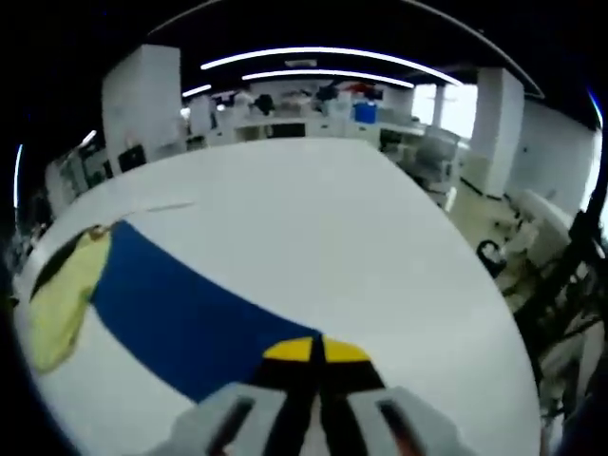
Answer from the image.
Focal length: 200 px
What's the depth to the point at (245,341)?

Roughly 0.135 m

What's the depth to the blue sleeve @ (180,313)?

Roughly 0.147 m

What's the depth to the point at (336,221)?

Roughly 0.269 m

